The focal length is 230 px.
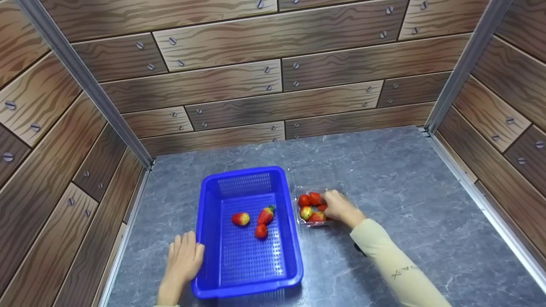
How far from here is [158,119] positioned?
33.98 inches

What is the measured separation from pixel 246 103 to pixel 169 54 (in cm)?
28.5

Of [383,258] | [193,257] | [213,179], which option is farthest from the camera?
[213,179]

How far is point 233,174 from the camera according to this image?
759 millimetres

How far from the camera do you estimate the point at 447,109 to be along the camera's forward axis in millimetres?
873

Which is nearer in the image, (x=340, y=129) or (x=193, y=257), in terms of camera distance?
(x=193, y=257)

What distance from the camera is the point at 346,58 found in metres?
0.734

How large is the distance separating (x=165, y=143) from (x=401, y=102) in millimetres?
943

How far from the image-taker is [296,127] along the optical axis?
933 millimetres

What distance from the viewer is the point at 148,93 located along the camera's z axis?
2.549 ft

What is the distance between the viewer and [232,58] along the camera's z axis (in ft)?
2.323

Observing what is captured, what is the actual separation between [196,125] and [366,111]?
2.148 ft

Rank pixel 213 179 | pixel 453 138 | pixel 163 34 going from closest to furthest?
1. pixel 163 34
2. pixel 213 179
3. pixel 453 138

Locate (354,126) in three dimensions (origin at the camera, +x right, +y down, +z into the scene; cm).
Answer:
(37.1, -9.2, 95.5)

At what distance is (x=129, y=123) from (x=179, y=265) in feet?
1.899

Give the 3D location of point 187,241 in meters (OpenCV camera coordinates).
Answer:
(-0.198, 0.242, 0.600)

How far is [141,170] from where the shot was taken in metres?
0.973

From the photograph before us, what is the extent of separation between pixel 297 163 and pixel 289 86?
0.933ft

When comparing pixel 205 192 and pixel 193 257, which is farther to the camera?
pixel 205 192

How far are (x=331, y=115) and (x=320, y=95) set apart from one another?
11.2 centimetres

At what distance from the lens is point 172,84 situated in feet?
2.483

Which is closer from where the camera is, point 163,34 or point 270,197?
point 163,34

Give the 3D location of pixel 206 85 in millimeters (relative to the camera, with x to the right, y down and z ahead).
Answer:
(-191, -211, 769)
